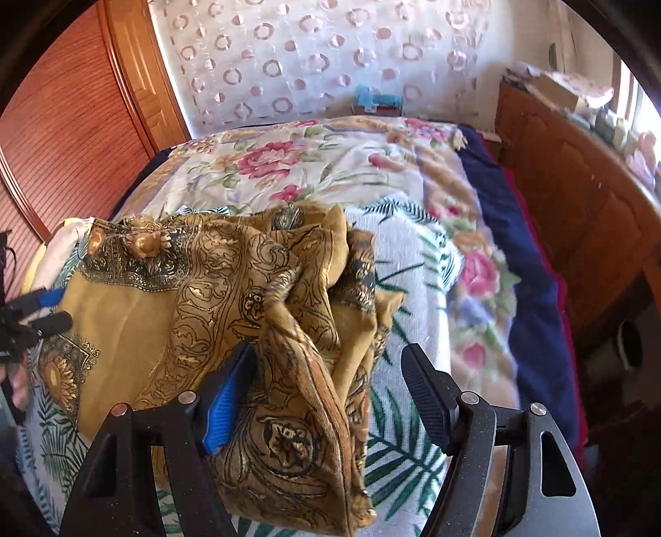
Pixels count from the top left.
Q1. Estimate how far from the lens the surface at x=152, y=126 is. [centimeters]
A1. 127.3 cm

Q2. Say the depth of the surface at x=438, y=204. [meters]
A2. 0.642 m

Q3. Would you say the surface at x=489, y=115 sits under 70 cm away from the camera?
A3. No

